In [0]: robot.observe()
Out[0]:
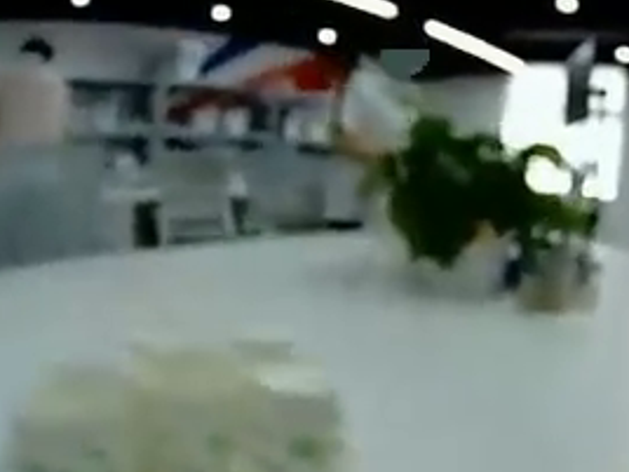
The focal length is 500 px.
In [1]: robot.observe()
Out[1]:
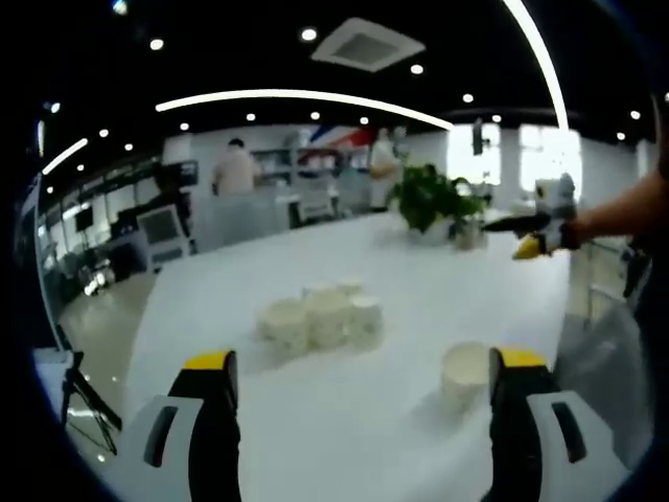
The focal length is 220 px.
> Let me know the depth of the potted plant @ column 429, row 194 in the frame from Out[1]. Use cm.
72.2 centimetres
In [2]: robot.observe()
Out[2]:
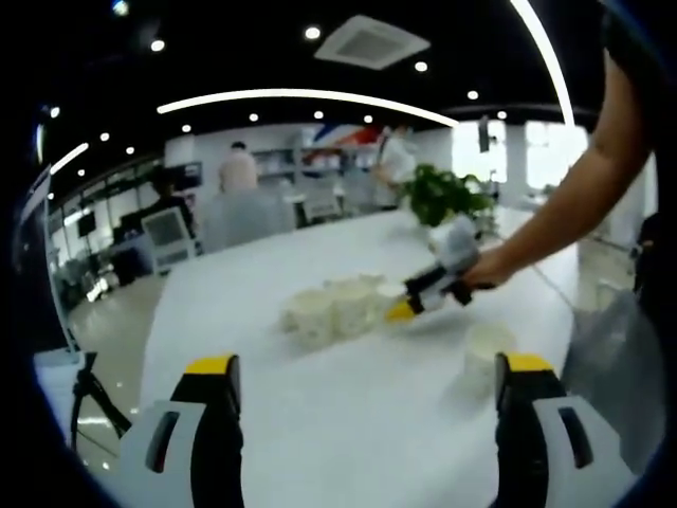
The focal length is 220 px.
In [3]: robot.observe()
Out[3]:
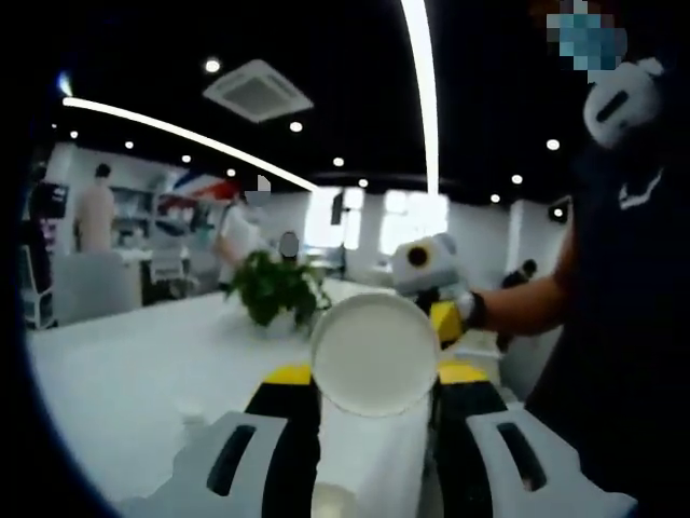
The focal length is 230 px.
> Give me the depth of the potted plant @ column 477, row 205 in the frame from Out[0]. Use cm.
73.7 centimetres
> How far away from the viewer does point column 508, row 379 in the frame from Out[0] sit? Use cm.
47.1 centimetres
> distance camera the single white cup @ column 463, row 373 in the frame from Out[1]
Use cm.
19.9 centimetres
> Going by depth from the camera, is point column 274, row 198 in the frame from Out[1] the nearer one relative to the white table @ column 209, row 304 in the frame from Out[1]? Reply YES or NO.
NO
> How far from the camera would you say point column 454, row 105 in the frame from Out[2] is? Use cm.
401.4 centimetres
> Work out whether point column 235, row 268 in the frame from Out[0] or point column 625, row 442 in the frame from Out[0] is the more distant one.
point column 235, row 268 in the frame from Out[0]
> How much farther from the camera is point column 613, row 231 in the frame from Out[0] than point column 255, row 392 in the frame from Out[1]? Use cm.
464.0 centimetres
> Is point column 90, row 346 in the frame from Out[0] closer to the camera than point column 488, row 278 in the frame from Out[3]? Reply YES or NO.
YES
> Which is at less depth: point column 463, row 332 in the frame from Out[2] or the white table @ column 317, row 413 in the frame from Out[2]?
the white table @ column 317, row 413 in the frame from Out[2]
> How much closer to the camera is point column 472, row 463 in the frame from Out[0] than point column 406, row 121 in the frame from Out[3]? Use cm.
243.7 centimetres
